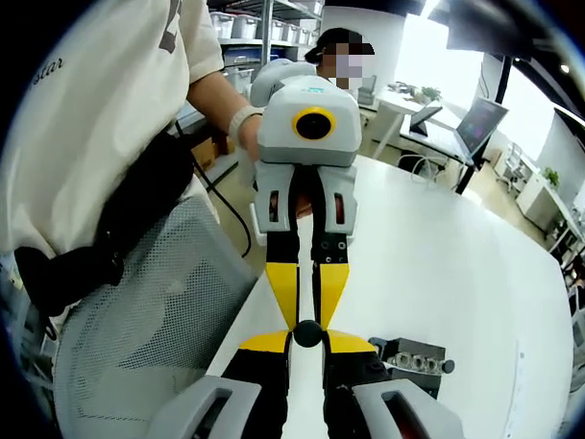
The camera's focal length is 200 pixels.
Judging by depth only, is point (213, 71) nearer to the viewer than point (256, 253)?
yes
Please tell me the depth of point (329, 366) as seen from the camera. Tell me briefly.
Its depth is about 0.066 meters.
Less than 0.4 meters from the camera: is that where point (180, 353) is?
yes
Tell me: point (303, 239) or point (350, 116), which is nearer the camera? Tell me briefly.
I'd say point (350, 116).
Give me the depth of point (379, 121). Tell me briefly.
Roughly 2.436 meters from the viewpoint.
